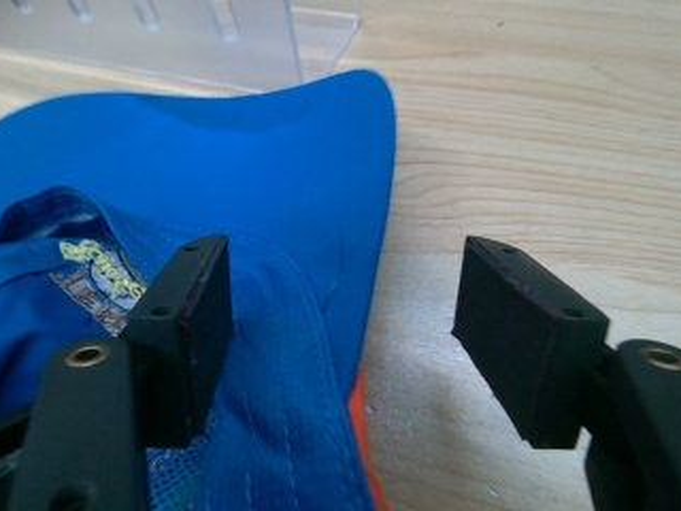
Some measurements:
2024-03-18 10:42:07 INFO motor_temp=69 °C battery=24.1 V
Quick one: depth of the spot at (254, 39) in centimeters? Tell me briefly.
Seen from the camera, the spot at (254, 39) lies at a depth of 17.2 cm.
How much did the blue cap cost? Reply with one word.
Unknown
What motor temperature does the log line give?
69 °C
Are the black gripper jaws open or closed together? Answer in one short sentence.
The gripper jaws are open, with a gap between them.
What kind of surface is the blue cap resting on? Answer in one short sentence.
It is resting on a light surface with a wood-grain pattern.
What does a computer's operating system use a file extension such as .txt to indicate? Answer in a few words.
The type of file
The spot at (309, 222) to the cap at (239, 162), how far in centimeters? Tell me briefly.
Measured point to point, the spot at (309, 222) and the cap at (239, 162) are 4.4 cm apart.
